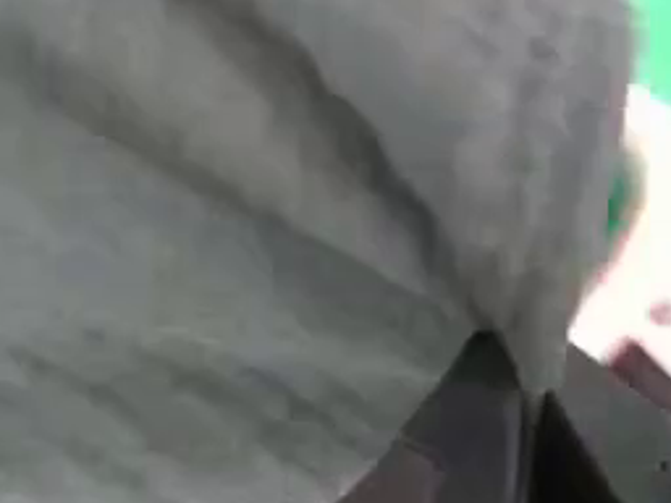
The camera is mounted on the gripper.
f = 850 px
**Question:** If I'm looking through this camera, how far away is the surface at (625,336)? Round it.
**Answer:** about 20 centimeters

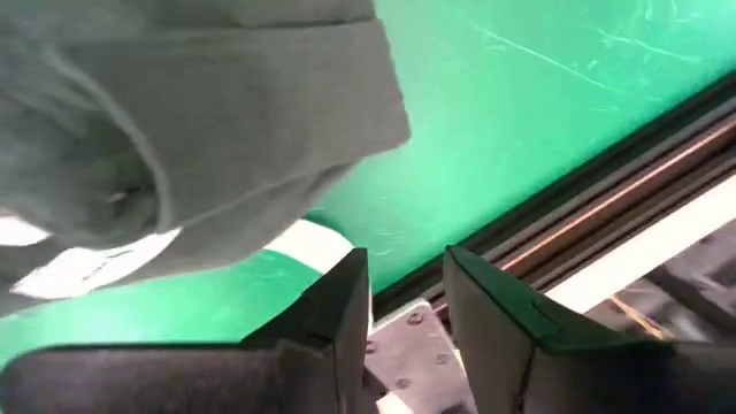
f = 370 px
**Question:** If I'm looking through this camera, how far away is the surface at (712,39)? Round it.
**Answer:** about 19 centimeters

